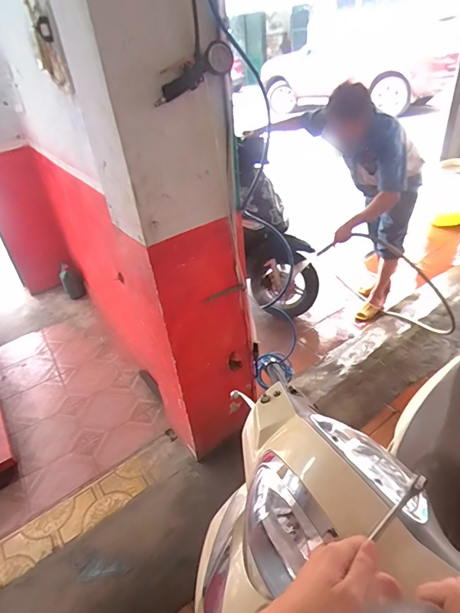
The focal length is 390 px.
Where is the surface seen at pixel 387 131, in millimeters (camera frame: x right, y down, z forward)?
(699, -775, 1729)

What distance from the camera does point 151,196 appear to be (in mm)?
1049

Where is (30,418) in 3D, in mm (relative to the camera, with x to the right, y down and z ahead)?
(-1017, 571, 1990)

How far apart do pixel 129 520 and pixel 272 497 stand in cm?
122.7

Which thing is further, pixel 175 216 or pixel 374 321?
pixel 374 321

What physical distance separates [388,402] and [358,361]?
257mm

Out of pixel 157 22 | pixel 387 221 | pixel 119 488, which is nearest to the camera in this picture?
pixel 157 22

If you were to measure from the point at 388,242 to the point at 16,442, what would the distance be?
229.1cm

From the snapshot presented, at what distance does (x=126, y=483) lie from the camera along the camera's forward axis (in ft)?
5.458

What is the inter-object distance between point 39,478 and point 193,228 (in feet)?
4.441

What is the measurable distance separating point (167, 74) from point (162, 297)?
24.28 inches

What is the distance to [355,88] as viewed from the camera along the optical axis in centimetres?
167.5

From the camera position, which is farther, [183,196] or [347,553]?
[183,196]

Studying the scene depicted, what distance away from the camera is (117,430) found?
6.243ft

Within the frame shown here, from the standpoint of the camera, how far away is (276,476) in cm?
58.4

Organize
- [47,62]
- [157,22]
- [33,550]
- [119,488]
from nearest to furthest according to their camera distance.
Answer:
[157,22], [47,62], [33,550], [119,488]

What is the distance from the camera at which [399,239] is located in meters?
2.314

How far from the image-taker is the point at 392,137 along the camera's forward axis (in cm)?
173.6

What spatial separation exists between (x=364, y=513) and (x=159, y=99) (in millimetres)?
940

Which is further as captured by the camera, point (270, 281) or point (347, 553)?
point (270, 281)

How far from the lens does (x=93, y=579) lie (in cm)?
139.0

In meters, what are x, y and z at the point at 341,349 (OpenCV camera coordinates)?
(0.649, 0.251, 2.273)

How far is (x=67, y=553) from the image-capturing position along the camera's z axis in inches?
56.86
